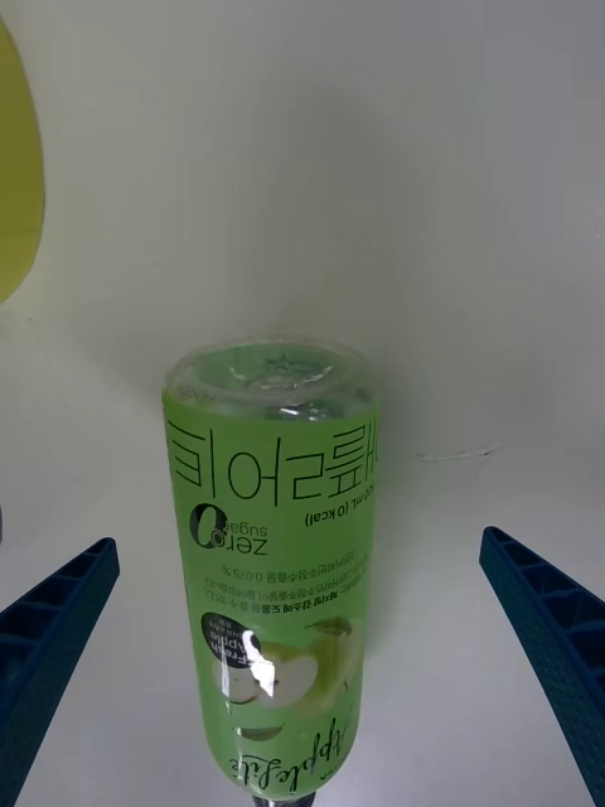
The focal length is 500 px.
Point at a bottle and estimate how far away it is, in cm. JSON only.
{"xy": [271, 568], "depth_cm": 13.4}
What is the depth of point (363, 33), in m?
0.127
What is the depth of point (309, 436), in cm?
12.1
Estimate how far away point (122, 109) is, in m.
0.164
